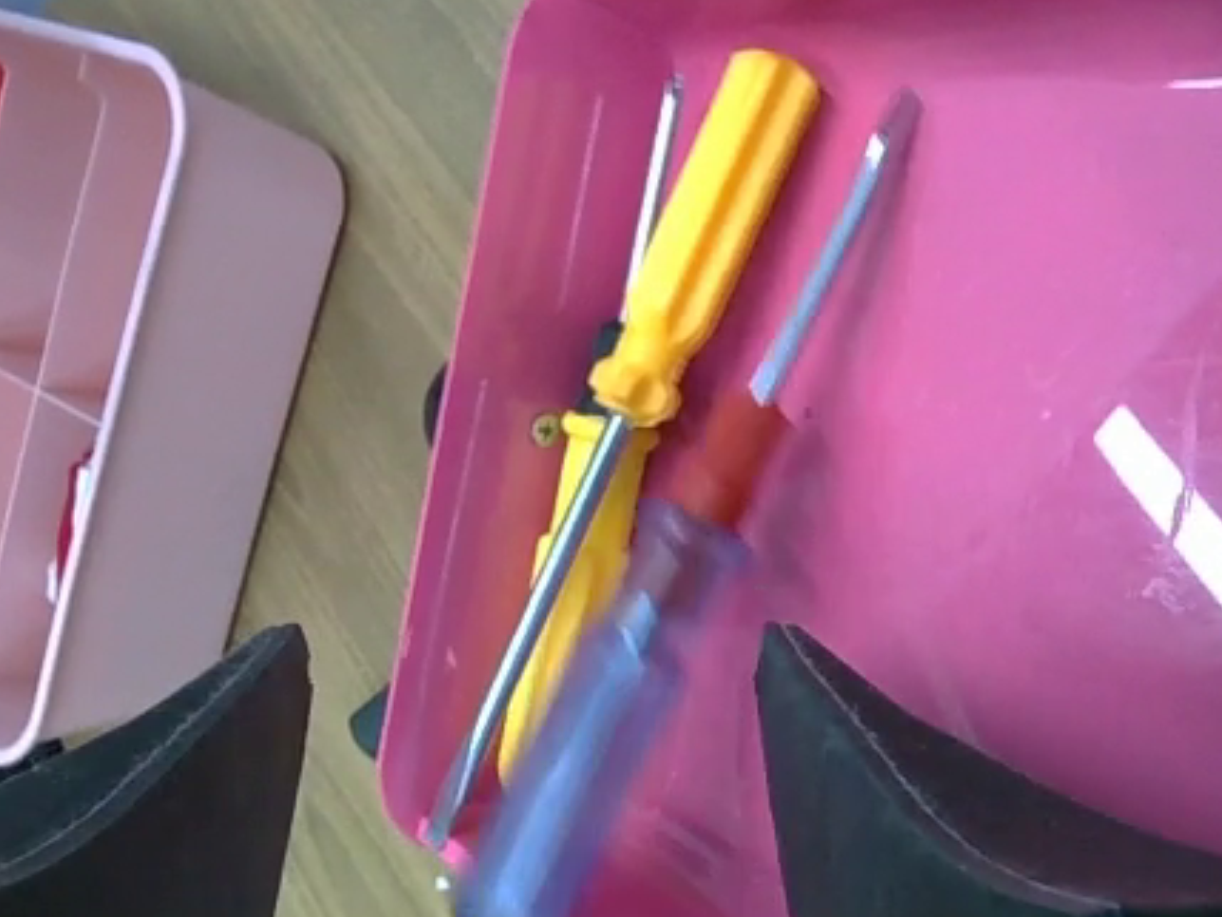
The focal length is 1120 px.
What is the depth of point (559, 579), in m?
0.206
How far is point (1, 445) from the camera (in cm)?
43.0
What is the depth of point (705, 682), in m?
0.207
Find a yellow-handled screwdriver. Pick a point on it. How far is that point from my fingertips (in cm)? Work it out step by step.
Where the fingertips would meet: pixel (531, 652), depth ≈ 14.9 cm
Yellow-handled screwdriver: pixel (761, 106), depth ≈ 19.0 cm
Forward = object depth − fingertip depth = 19.0 − 14.9 = 4.1 cm
Right of the fingertips ≈ 3.8 cm
Down from the fingertips ≈ -8.7 cm
Distance = √(forward² + right² + down²) = √(4.1² + 3.8² + (-8.7)²) = 10.3 cm
